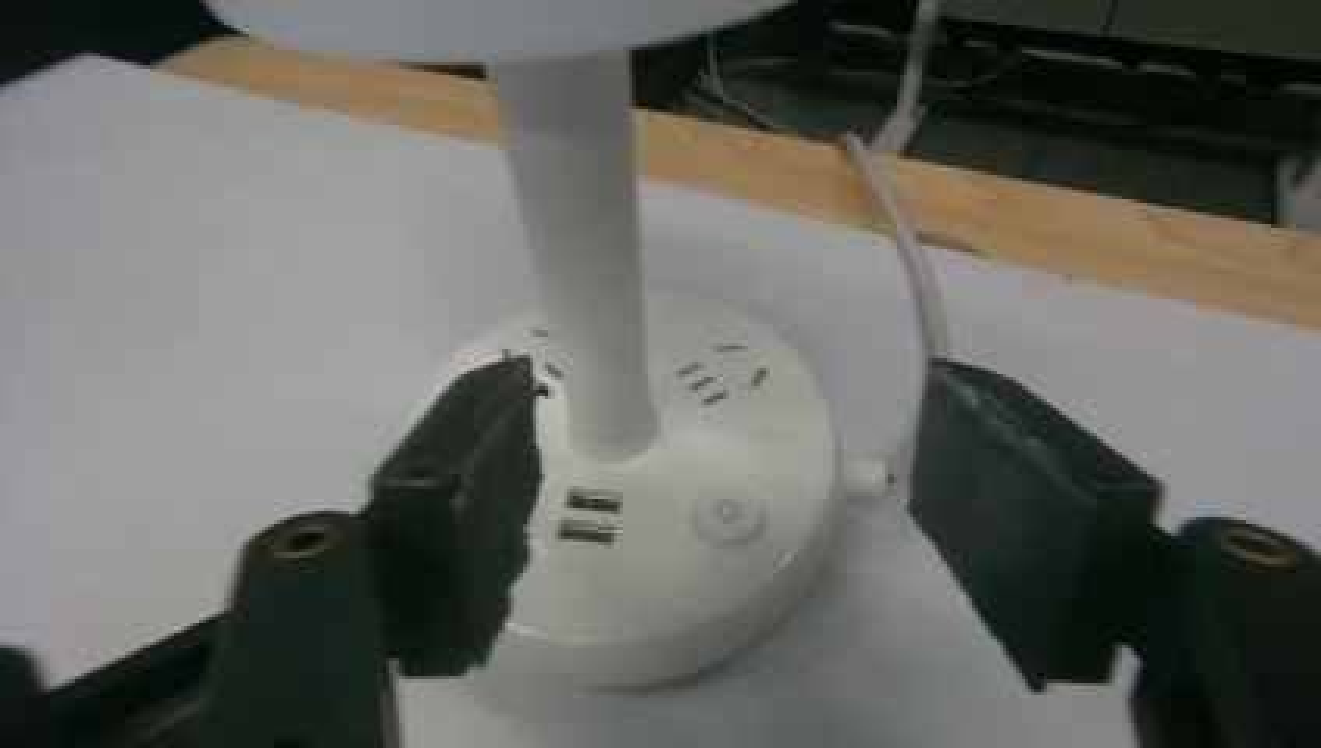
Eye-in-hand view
Measured across, the round button at <727, 509> comes to 1.5cm.
The round button at <727, 509> has a depth from the camera of 15.9cm.
